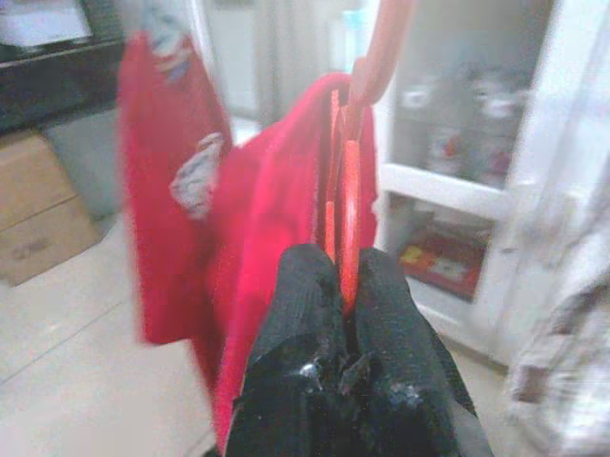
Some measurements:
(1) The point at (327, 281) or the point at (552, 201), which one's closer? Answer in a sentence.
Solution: For the point at (552, 201) versus the point at (327, 281), closer to the camera is the point at (327, 281).
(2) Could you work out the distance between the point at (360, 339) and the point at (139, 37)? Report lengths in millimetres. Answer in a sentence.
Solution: As the crow flies, the point at (360, 339) to the point at (139, 37) is 406 millimeters.
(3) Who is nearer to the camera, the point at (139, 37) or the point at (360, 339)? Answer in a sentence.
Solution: Comparing the point at (139, 37) with the point at (360, 339), the nearer to the camera is the point at (360, 339).
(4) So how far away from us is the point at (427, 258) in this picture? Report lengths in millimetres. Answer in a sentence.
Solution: The point at (427, 258) is at a depth of 1060 millimeters.
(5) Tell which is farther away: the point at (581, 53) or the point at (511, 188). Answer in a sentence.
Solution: Between the point at (581, 53) and the point at (511, 188), the more distant from the lens is the point at (511, 188).
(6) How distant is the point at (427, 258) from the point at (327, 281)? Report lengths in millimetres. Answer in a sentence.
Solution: The 3D distance between the point at (327, 281) and the point at (427, 258) comes to 1046 millimeters.
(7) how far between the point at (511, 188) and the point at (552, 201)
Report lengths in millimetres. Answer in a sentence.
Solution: The distance of the point at (511, 188) from the point at (552, 201) is about 66 millimeters.
